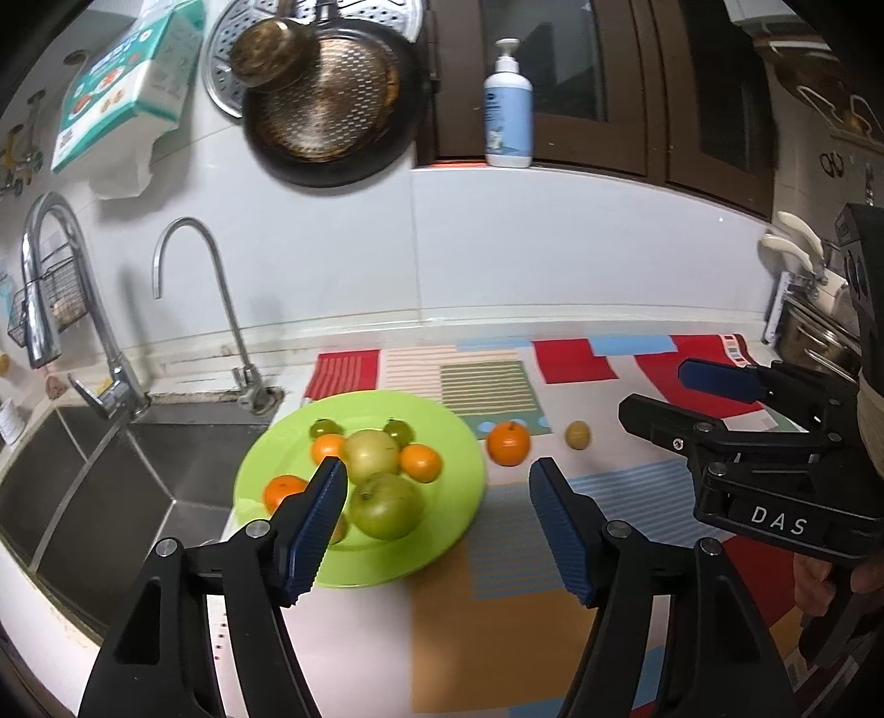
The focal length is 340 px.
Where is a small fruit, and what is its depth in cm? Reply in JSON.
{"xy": [578, 434], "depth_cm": 29.6}
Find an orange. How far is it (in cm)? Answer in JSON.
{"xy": [419, 459], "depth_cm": 26.8}
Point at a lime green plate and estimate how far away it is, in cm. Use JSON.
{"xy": [360, 559], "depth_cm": 20.8}
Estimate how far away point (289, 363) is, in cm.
46.5
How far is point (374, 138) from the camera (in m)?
0.295
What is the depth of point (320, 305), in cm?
44.2
